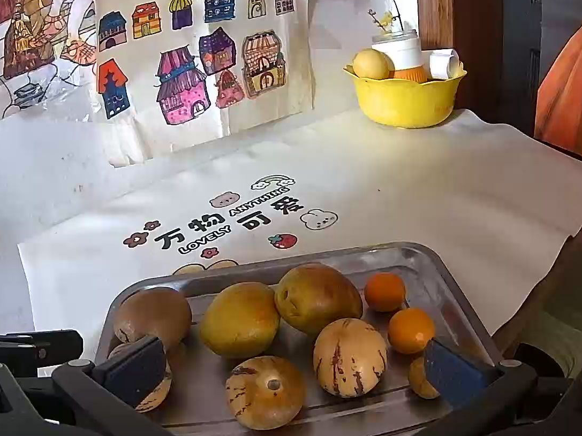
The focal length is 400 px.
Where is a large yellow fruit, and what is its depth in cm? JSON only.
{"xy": [241, 320], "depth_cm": 28.1}
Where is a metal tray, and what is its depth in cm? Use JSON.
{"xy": [377, 419], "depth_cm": 24.7}
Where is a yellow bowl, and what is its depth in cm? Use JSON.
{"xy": [392, 102], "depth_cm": 59.9}
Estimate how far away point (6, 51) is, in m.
0.36
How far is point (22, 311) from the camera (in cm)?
52.2
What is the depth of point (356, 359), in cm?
24.0
